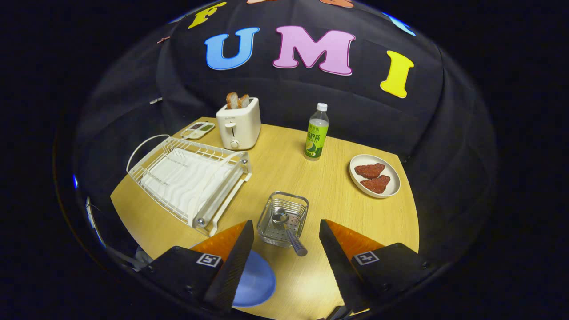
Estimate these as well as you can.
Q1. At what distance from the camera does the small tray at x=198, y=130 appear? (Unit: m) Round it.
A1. 0.60 m.

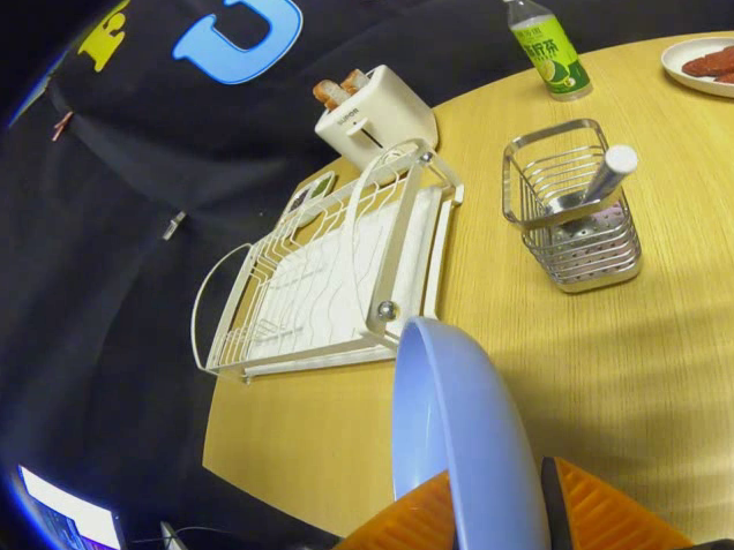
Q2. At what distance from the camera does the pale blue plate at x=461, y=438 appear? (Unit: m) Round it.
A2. 0.09 m.

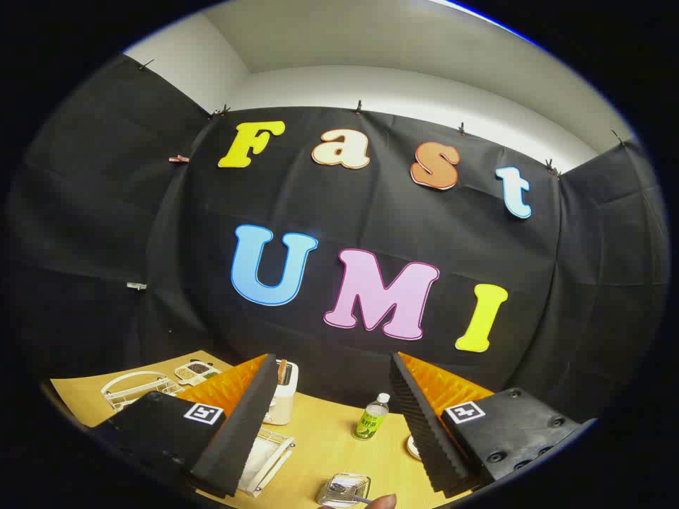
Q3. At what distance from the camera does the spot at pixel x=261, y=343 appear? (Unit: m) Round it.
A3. 0.79 m.

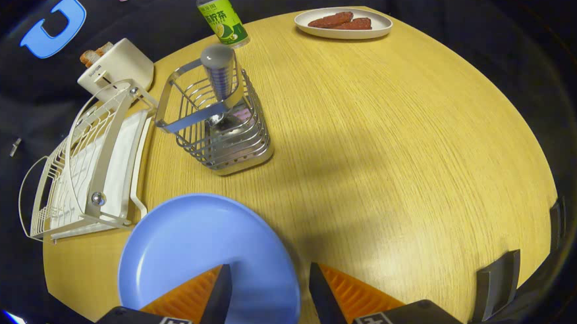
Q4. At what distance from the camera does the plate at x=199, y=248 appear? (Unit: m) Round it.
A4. 0.17 m.

